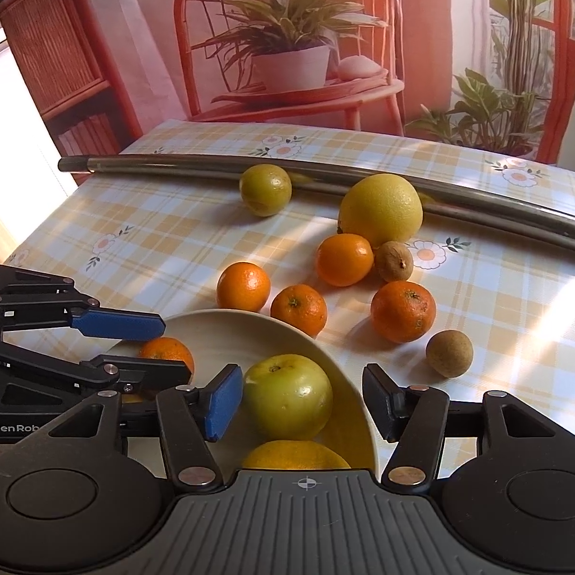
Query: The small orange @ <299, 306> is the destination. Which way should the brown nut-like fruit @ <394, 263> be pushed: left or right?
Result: left
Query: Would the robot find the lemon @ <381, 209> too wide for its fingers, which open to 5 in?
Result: No.
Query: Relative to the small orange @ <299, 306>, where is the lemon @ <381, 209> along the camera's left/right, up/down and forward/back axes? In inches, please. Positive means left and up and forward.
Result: [-2.2, 2.5, 0.8]
